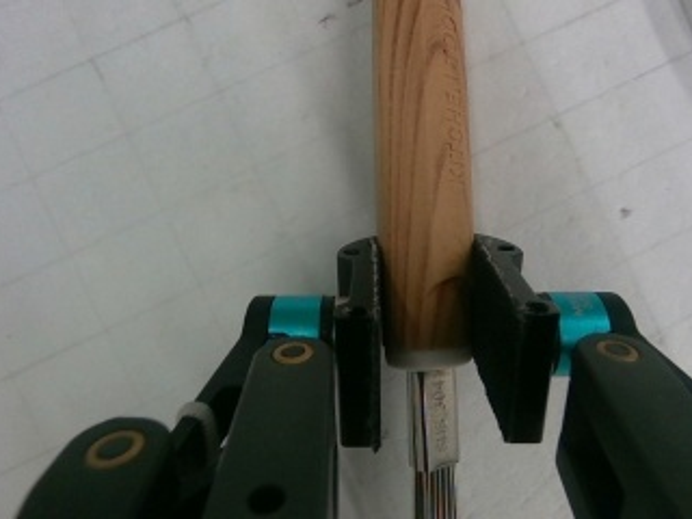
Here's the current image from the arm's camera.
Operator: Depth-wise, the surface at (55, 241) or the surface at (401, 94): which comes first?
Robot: the surface at (401, 94)
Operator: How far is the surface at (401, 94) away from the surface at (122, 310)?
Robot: approximately 8 centimeters
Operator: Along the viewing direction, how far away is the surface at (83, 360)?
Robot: approximately 11 centimeters
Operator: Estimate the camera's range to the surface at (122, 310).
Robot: approximately 11 centimeters
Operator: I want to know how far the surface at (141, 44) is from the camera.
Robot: approximately 11 centimeters
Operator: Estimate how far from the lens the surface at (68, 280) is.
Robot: approximately 11 centimeters
